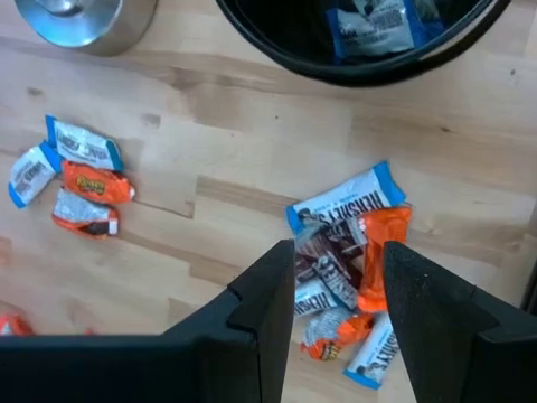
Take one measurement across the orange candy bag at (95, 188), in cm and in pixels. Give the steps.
Physical size: about 3.3 cm
Edges: (92, 201), (100, 169)
Apparent size = sqrt((100 - 92)^2 + (201 - 169)^2) = 33 px
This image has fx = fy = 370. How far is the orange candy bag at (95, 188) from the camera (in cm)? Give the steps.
Distance = focal length * physical size / apparent size = 370 * 3.3 / 33 = 37.0 cm
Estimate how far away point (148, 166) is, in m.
0.341
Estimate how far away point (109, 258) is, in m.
0.378
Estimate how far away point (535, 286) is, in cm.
25.6
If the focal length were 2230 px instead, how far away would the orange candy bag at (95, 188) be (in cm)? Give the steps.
Distance = focal length * physical size / apparent size = 2230 * 3.3 / 33 = 223.0 cm
